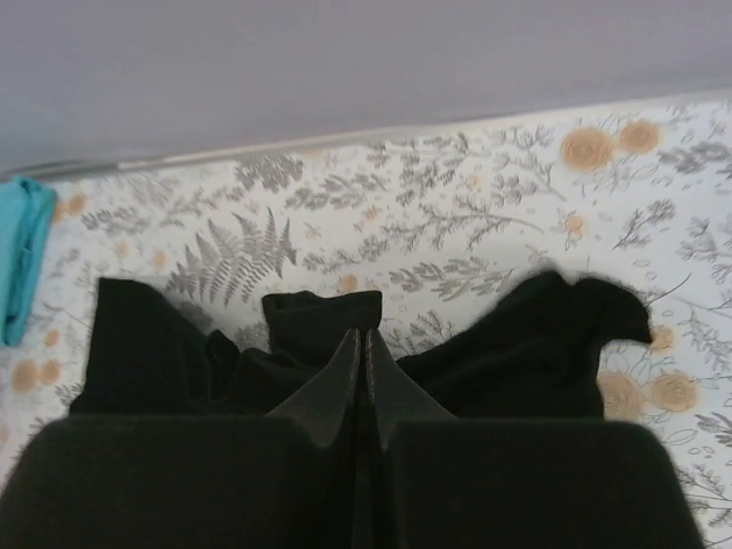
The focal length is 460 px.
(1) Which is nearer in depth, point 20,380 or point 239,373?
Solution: point 239,373
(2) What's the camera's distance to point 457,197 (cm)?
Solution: around 40.9 cm
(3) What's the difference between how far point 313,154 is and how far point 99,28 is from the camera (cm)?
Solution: around 11.5 cm
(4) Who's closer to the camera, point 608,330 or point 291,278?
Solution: point 608,330
